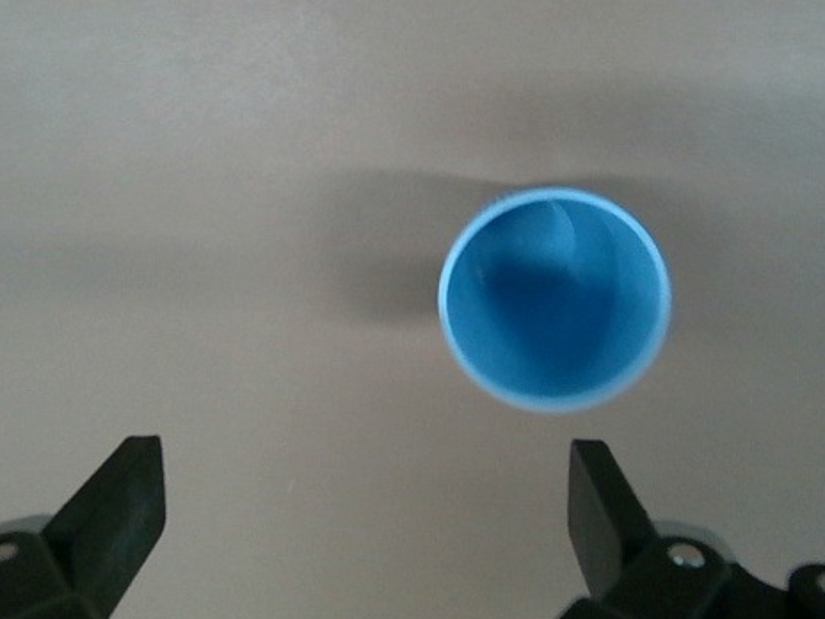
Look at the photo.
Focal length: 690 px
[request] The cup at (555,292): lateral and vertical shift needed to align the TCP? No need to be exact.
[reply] right 84 mm, up 9 mm
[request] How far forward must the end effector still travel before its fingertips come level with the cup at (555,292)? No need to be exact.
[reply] about 188 mm
